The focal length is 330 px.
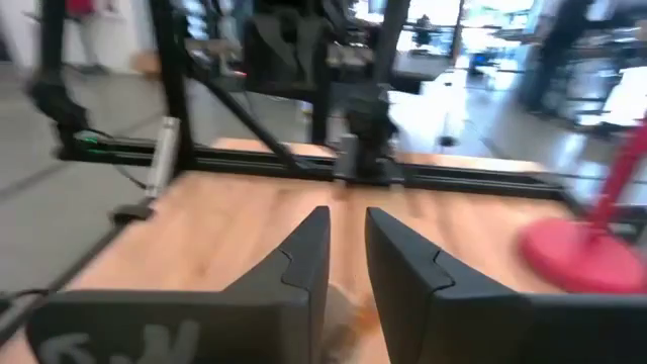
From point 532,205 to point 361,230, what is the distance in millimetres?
336

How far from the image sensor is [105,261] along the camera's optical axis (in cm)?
41.5

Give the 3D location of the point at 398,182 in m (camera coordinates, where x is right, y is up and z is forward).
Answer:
(0.145, 0.002, 0.608)

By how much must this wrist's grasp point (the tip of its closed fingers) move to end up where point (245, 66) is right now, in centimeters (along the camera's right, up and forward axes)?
(-7.8, 12.3, 18.1)

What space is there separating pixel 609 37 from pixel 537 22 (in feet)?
2.854

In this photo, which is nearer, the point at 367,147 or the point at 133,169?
the point at 367,147

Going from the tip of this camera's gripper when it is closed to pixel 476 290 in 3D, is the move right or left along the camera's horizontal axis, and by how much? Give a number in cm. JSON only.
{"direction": "right", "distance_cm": 1.7}

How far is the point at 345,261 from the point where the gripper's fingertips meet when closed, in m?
0.342

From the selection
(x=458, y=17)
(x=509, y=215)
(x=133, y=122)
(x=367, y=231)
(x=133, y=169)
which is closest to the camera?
(x=367, y=231)

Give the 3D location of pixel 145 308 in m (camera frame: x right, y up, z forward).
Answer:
(-0.019, -0.013, 0.035)

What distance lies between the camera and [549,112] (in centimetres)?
439.3

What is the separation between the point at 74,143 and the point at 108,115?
321.3cm

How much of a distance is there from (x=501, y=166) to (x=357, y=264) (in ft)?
1.512

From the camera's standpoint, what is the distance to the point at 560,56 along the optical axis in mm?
4148

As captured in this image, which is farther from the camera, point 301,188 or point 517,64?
point 517,64

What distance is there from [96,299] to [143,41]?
18.327 ft

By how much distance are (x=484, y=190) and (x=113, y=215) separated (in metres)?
0.641

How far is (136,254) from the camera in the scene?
0.429 meters

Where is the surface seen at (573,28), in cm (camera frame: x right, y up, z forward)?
(311.2, 190.1, 398.0)

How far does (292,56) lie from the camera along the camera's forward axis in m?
0.252

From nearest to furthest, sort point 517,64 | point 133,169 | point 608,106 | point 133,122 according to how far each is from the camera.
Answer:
point 133,169
point 133,122
point 608,106
point 517,64

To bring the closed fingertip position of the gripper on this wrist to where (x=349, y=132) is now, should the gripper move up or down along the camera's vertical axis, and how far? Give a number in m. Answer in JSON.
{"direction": "up", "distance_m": 0.112}

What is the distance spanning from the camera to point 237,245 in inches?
18.03

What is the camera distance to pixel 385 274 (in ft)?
0.269

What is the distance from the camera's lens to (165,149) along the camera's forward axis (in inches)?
22.96

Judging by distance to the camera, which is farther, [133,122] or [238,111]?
[133,122]

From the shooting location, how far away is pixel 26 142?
8.613 ft
